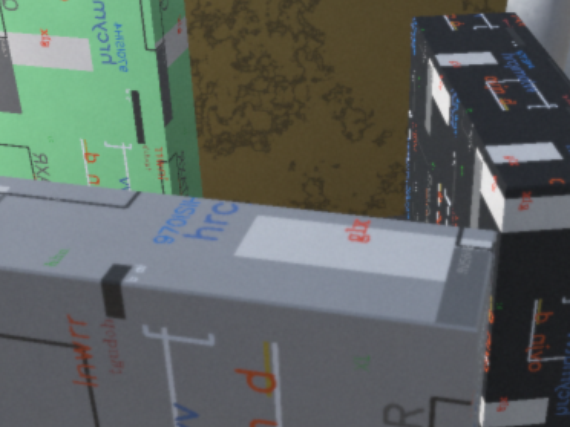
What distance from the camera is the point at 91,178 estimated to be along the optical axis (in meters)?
0.684

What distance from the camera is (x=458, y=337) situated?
27.1cm

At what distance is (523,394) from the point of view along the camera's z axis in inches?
16.56

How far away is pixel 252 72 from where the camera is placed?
1156 mm
